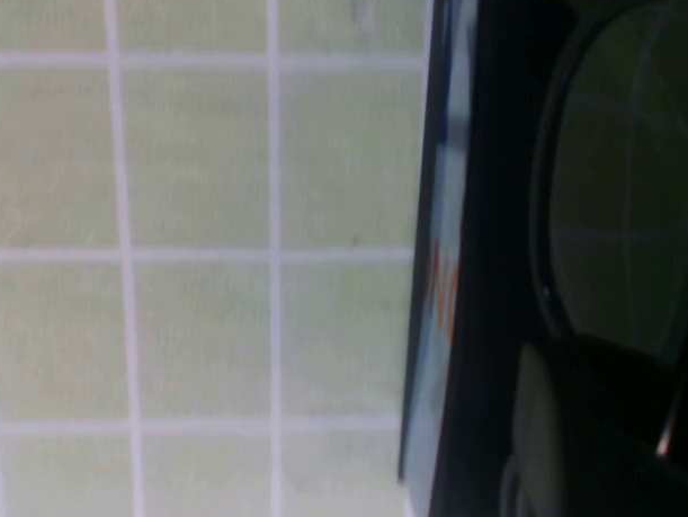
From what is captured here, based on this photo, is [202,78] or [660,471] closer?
[660,471]

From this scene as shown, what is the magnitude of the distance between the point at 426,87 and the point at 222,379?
0.094m

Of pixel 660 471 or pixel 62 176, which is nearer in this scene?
pixel 660 471

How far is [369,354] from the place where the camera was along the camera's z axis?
0.610ft

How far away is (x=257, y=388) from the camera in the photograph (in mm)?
187

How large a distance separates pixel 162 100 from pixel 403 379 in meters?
0.096

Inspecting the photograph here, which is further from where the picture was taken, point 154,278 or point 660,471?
point 154,278

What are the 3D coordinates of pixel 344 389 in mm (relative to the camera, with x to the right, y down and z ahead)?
(0, 36, 188)

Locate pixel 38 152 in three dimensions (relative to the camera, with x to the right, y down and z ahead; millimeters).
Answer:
(-76, -26, 172)

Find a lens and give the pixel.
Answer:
(628, 167)

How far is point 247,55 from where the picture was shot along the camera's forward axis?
0.555 ft

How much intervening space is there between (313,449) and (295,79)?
101mm

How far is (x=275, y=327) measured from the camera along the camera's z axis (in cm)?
18.4

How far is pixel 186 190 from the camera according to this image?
0.176 meters

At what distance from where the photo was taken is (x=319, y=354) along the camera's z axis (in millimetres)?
186

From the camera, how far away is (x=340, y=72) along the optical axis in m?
0.171

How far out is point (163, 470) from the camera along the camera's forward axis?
192mm

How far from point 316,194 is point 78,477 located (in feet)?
0.341
